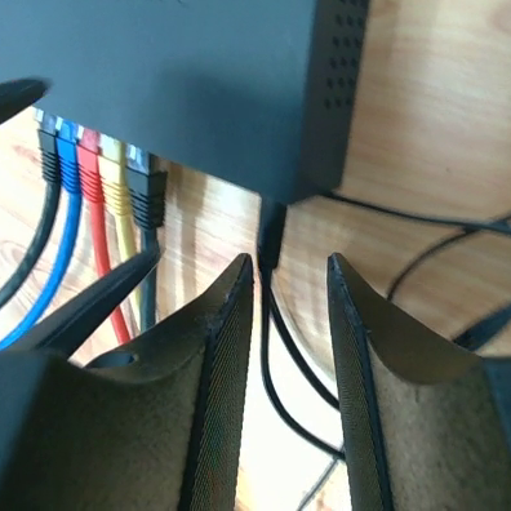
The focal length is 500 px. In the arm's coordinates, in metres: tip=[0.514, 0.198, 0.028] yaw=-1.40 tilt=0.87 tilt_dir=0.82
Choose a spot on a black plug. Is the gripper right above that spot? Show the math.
Black plug: pixel (271, 230)
Spot straight below the gripper: (308, 259)
Error right in the picture ~ 0.000 m
Error up in the picture ~ 0.014 m
Picture right, in the arm's axes = (cos(yaw), sin(yaw)) = (cos(-1.40), sin(-1.40)) = (0.170, -0.985)
Picture up, in the arm's axes = (-sin(yaw), cos(yaw)) = (0.985, 0.170)
Move = error right * picture right + error up * picture up = 0.000 * (0.170, -0.985) + 0.014 * (0.985, 0.170) = (0.014, 0.002) m
Goal = tip + move = (0.514, 0.198) + (0.014, 0.002) = (0.528, 0.200) m
Distance to move = sqrt(0.014**2 + 0.002**2) = 0.014 m
Lined up (within 0.02 m)? 0.014 < 0.02, so yes
